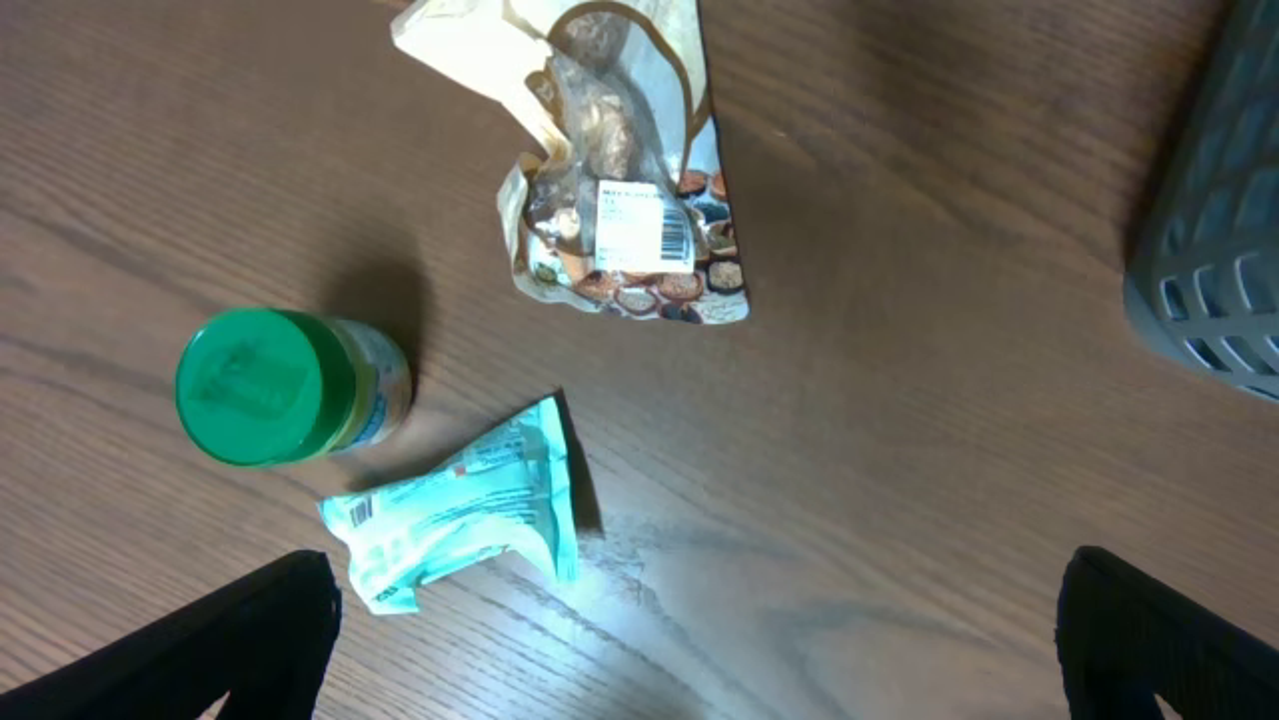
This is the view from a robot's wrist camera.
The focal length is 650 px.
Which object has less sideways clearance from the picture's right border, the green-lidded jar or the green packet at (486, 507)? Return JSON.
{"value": "the green packet"}
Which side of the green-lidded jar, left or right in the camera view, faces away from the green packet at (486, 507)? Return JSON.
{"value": "left"}
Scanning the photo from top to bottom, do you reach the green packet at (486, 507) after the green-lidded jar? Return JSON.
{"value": "yes"}
